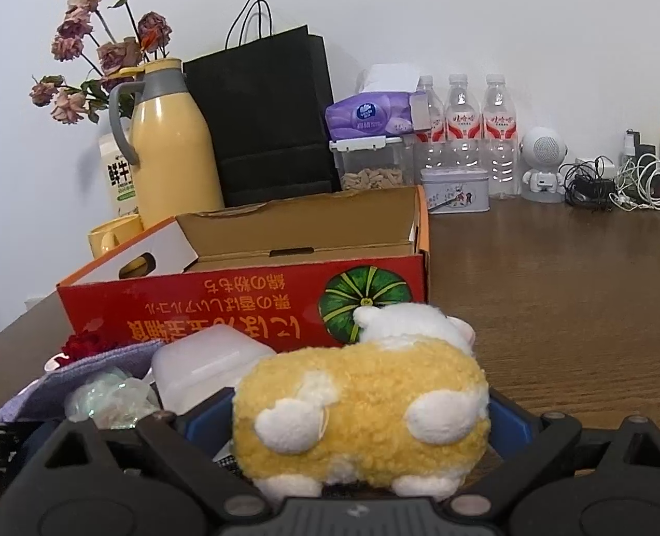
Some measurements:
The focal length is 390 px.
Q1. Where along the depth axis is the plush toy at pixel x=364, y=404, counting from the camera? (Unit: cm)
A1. 10.7 centimetres

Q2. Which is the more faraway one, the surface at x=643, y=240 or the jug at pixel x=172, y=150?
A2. the jug at pixel x=172, y=150

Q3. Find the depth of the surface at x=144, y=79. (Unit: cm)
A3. 49.2 centimetres

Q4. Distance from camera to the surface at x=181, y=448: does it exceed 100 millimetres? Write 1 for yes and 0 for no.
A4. 0

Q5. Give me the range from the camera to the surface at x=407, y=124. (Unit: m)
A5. 0.522 metres

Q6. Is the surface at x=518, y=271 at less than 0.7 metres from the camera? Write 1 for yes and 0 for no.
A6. 1

